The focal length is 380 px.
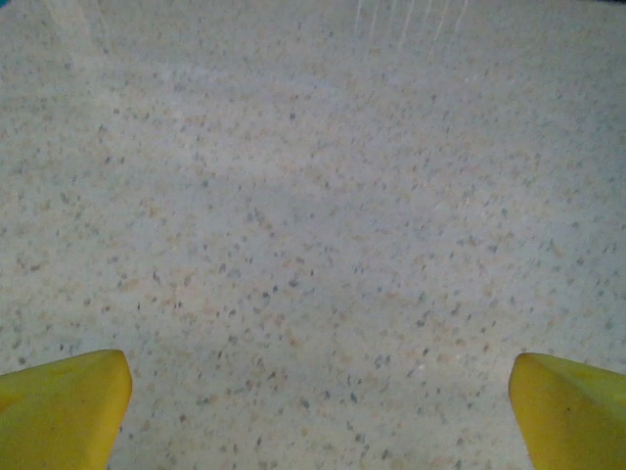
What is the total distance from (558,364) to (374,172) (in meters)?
0.134

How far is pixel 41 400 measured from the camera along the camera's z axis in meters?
0.067

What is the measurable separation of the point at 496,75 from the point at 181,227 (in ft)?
0.783

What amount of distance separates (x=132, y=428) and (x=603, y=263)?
0.206 m

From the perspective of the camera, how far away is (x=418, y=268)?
16.6 centimetres

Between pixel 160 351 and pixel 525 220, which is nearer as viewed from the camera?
pixel 160 351

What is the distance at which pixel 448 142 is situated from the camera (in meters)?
0.219

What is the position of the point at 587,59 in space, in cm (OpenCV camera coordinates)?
(21.3, -13.6, 29.2)

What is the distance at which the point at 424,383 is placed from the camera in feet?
0.450

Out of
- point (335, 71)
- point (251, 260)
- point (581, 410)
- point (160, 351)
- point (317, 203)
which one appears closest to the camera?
point (581, 410)

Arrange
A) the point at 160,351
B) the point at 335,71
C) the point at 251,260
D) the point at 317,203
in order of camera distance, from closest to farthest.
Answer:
1. the point at 160,351
2. the point at 251,260
3. the point at 317,203
4. the point at 335,71

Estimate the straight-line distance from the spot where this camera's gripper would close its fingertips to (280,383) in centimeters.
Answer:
4.6

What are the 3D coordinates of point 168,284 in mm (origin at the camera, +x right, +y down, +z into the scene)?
(-58, 20, 152)

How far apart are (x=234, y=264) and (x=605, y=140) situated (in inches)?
9.31

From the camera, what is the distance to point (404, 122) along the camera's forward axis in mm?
226

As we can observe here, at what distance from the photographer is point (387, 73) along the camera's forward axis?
25.7cm

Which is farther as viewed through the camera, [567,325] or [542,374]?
[567,325]

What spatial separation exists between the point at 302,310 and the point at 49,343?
92 mm

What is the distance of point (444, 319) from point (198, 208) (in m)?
0.118

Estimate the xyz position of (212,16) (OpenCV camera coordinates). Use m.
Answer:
(-0.076, -0.166, 0.287)

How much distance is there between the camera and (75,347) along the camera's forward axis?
0.135 m

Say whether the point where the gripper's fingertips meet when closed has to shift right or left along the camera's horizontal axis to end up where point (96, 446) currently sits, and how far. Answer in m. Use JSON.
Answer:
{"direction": "left", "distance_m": 0.048}

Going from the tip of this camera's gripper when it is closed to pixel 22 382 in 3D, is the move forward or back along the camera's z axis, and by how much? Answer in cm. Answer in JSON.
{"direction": "back", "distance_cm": 2.0}

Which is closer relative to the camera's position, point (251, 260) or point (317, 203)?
point (251, 260)

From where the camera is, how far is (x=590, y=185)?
0.677ft

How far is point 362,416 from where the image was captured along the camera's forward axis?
5.08 inches

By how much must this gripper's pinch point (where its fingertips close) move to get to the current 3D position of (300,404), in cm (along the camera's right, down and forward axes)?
(-0.5, 2.4, 3.6)
